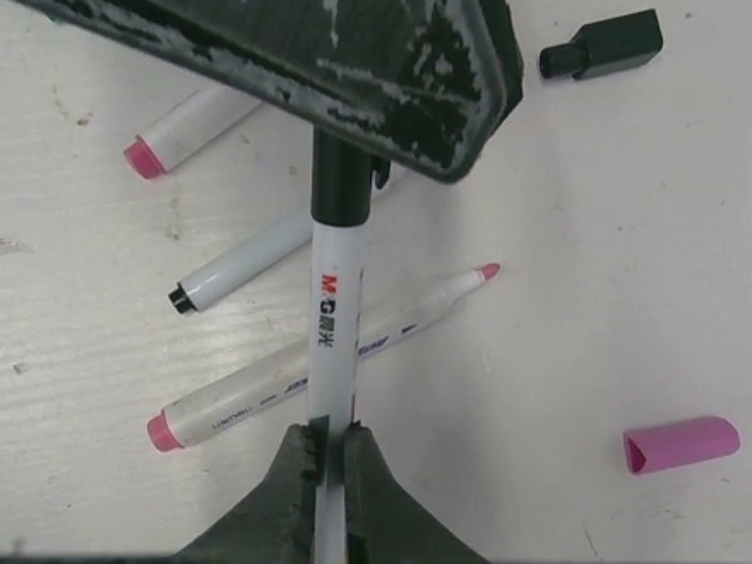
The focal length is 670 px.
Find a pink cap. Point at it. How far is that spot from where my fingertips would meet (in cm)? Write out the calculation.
Where the fingertips would meet: at (333, 444), depth ≈ 14.9 cm
Pink cap: at (704, 438), depth ≈ 19.4 cm
Ahead = object depth - fingertip depth = 19.4 - 14.9 = 4.5 cm
Right of the fingertips ≈ 10.8 cm
Down from the fingertips ≈ 0.4 cm
Total distance = √(ahead² + right² + down²) = √(4.5² + 10.8² + 0.4²) = 11.7 cm
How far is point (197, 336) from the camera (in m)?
0.195
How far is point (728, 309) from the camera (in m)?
0.204
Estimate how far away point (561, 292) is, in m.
0.201
